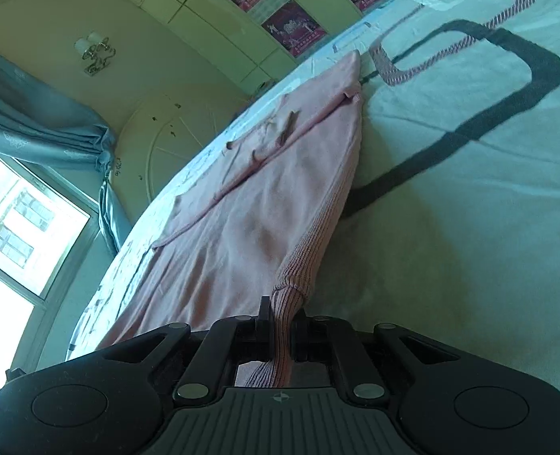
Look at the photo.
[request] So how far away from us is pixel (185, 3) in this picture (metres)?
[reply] Roughly 2.09 m
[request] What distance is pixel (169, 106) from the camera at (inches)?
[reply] Roughly 74 in
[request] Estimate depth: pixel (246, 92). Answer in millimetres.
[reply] Roughly 2790 mm
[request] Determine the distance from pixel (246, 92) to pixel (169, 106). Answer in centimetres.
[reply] Roughly 112 cm
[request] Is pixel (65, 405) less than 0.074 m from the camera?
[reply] Yes
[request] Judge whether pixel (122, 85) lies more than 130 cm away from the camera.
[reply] Yes
